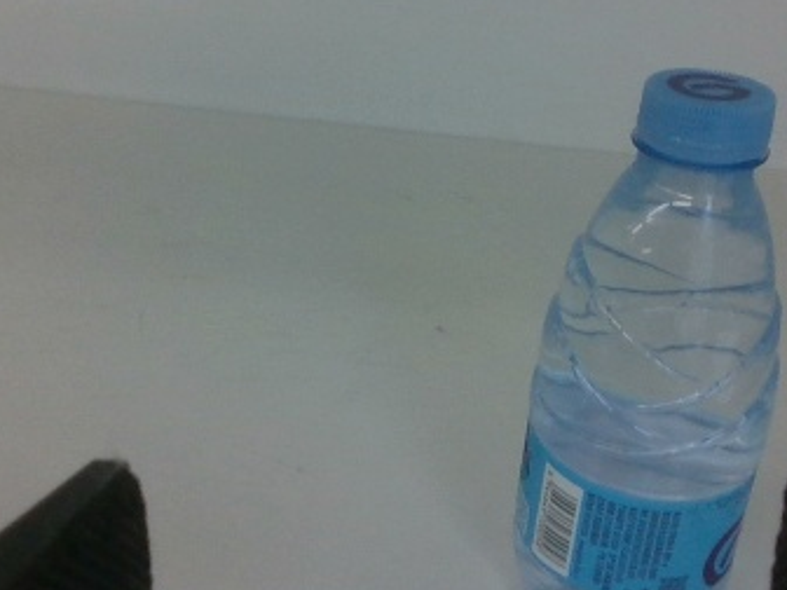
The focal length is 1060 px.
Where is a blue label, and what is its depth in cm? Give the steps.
Location: (638, 551)
Edges: (521, 504), (733, 555)
Apparent span = sqrt((733 - 521)^2 + (555 - 504)^2) = 218 px
True span: about 5.8 cm
Depth = focal length * true span / apparent span = 1060 * 5.8 / 218 = 28.2 cm
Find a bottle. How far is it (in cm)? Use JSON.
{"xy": [654, 378], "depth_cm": 26.1}
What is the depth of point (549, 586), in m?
0.302
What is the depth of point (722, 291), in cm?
25.1
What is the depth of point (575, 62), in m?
0.624
